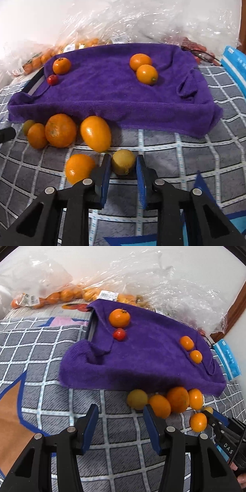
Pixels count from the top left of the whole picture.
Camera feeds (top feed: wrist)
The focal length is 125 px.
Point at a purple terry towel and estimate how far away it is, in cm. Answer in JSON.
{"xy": [111, 94], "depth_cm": 18.5}
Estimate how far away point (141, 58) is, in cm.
19.5
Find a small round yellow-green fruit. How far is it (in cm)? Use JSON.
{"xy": [123, 164], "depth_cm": 10.7}
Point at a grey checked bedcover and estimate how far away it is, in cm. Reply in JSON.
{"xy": [212, 150], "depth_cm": 11.2}
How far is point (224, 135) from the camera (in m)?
0.12
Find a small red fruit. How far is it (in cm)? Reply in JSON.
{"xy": [52, 79], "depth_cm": 21.7}
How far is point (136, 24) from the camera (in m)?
0.23
